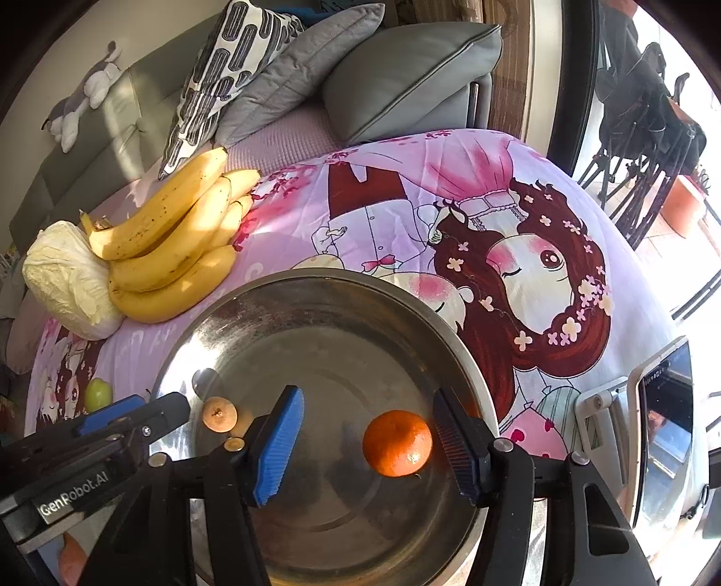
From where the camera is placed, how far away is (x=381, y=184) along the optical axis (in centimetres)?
27.5

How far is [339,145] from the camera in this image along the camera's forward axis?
0.363 metres

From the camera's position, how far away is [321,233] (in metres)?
0.253

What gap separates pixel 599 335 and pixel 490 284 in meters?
0.098

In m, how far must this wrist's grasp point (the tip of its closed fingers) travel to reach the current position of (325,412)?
0.058

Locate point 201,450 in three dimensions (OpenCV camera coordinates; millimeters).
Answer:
(-126, 101, 167)

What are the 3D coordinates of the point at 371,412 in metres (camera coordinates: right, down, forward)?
(0.004, 0.060, 0.168)

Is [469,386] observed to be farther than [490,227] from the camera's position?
No

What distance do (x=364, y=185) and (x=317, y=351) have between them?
7.53 inches

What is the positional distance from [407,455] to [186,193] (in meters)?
0.269

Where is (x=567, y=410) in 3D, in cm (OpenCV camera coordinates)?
(13.4, 6.2, 14.1)

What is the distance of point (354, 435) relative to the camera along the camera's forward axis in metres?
0.163

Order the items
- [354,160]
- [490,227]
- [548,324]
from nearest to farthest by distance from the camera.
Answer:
[548,324] < [490,227] < [354,160]

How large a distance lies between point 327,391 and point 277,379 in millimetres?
39

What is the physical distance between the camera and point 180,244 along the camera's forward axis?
0.683 feet

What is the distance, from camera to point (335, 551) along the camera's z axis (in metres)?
0.126

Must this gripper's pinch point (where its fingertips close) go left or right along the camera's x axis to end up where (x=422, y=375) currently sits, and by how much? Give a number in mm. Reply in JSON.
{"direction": "right", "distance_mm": 34}

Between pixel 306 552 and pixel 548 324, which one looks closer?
pixel 306 552

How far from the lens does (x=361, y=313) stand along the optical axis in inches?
7.35

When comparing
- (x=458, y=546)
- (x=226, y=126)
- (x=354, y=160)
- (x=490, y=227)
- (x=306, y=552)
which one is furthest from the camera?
(x=226, y=126)

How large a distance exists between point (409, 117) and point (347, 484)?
0.443 metres

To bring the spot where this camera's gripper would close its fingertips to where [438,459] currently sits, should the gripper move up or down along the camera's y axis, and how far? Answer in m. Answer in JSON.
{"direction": "down", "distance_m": 0.046}

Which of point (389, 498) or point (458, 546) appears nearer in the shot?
point (458, 546)

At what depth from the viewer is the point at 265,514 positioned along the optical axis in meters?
0.142

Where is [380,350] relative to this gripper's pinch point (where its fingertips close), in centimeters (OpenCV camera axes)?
(0.9, -1.5, 5.4)

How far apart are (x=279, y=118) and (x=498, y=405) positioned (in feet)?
1.921

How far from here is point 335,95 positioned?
1.161 ft
